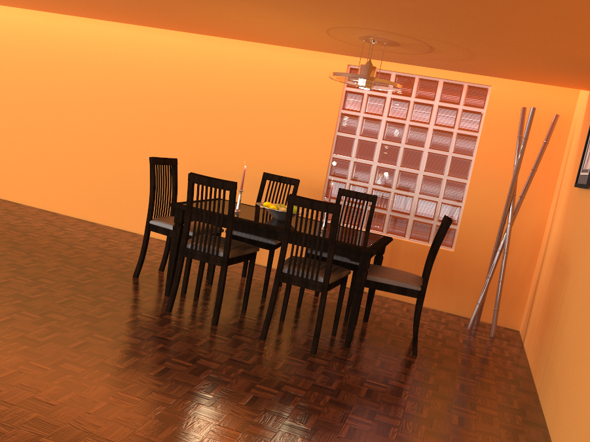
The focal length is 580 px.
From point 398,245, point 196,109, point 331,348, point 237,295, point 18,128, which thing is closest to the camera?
point 331,348

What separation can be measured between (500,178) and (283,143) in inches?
66.8

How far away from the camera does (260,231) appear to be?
3.33 m

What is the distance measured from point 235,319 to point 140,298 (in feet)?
1.89

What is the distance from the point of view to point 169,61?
4.95 metres

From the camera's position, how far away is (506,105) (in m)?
4.20

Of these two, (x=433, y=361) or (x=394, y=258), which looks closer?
(x=433, y=361)

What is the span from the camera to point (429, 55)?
347 cm

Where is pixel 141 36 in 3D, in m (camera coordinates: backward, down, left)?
(-5.00, -1.58, 1.32)

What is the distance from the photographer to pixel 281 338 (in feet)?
10.5

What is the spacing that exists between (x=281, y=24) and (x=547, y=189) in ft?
7.33

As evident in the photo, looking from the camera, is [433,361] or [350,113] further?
[350,113]

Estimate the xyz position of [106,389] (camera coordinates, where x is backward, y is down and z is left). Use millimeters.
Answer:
(-2258, 655, 734)

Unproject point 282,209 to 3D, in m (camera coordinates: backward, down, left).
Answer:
(-3.54, -0.07, 0.08)

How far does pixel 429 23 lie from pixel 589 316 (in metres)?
1.46

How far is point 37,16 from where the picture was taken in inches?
208

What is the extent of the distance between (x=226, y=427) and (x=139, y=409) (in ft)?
1.09

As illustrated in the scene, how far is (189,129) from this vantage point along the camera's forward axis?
16.2ft

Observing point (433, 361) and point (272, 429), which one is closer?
point (272, 429)

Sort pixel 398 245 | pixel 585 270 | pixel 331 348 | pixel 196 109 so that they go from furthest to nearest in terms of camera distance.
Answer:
pixel 196 109
pixel 398 245
pixel 331 348
pixel 585 270

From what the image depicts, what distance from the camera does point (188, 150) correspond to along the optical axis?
4.96 metres

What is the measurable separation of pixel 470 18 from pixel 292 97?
2.34m

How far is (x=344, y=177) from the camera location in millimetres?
4607
